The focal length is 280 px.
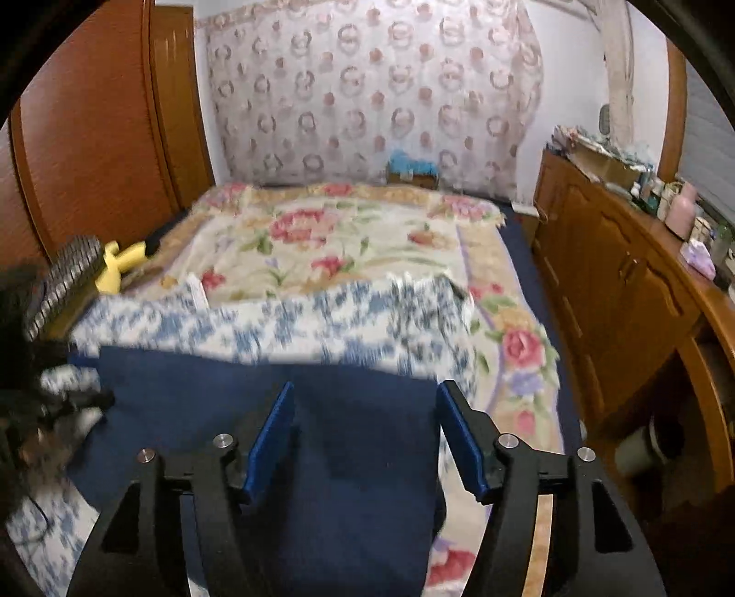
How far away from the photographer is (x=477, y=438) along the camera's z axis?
8.2 centimetres

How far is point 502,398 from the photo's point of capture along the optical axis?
50.0 cm

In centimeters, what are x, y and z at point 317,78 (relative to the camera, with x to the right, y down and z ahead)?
(-28.6, -154.8, 137.0)

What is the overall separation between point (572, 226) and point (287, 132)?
1.866m

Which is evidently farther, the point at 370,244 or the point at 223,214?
the point at 223,214

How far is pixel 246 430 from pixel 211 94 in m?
2.461

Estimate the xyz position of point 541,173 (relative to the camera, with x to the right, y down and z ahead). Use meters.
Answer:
(1.171, -0.980, 1.488)

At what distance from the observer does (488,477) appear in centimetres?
6.8

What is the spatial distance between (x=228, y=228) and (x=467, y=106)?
1517mm

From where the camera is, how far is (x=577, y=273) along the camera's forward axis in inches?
45.49

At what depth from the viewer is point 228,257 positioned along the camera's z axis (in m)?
0.874

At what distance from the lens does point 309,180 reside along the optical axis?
191.1 cm

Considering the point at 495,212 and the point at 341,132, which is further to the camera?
the point at 341,132

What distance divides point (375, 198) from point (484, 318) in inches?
29.00

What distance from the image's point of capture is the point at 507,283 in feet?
2.524

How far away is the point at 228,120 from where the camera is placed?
1627 mm

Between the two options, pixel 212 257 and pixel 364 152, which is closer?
pixel 212 257
